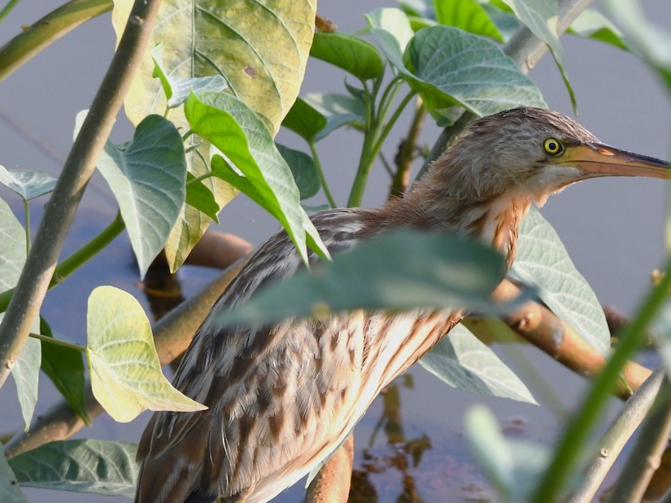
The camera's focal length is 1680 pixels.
Seen from the camera, of the plant stem at pixel (624, 352) and the spot at (273, 178) the further one is the spot at (273, 178).
The camera sees the green leaf at pixel (384, 279) at a depth of 54.9 cm.
The camera depth at the spot at (492, 449) is 55.1 cm.
The green leaf at pixel (384, 279) and the plant stem at pixel (624, 352) sit about 8.2 cm from each other.
